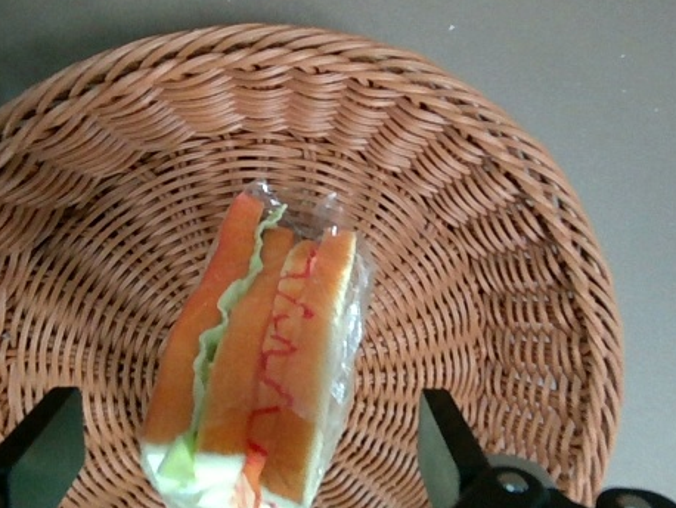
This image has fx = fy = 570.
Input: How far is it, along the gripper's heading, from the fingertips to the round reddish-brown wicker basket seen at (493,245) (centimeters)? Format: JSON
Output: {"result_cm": 8.9}
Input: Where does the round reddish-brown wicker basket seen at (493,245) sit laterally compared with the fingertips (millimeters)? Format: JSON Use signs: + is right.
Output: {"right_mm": 97}
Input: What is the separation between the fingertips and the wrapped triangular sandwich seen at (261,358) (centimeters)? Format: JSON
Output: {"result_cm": 1.4}
